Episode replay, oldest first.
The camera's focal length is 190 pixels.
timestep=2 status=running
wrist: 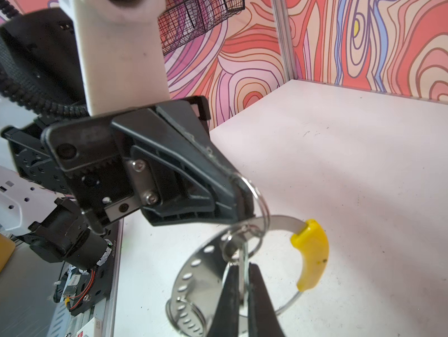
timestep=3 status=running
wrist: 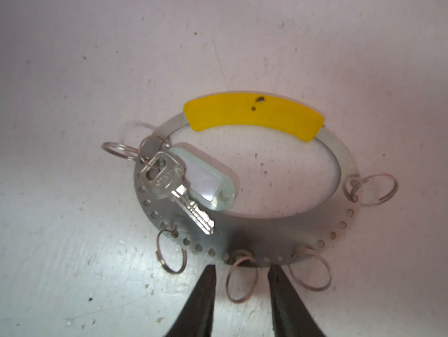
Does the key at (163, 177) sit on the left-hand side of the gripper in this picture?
Yes.

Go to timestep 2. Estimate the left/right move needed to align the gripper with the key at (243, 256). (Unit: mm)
For the fingers to line up with the key at (243, 256), the hand should shift 3 mm right.

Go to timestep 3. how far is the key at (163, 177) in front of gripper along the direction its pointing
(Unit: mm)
The fingertips would draw even with the key at (163, 177) after a forward move of 39 mm.

